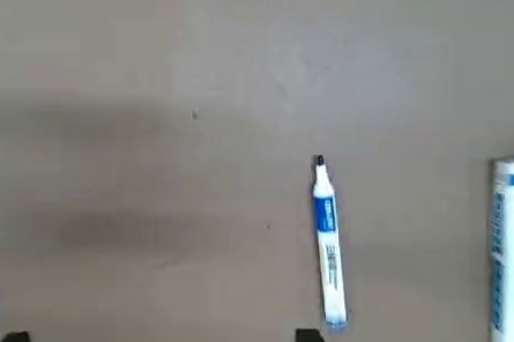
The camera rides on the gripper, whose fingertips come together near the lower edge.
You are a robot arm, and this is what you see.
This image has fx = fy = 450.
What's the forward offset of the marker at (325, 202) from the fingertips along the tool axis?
approximately 7.3 in
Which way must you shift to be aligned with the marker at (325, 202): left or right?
right
